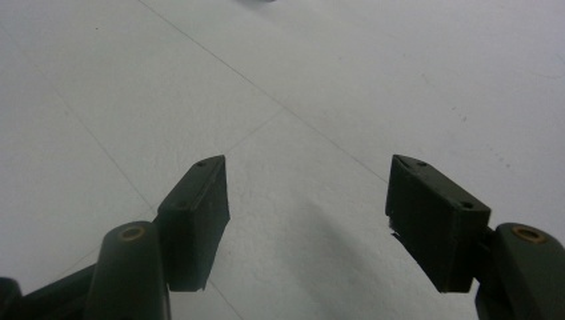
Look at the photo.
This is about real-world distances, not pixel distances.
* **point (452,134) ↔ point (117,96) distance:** 20.6 centimetres
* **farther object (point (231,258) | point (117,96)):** point (117,96)
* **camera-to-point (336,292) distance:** 12.4 centimetres
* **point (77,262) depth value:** 12.8 centimetres
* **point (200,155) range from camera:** 15.9 centimetres
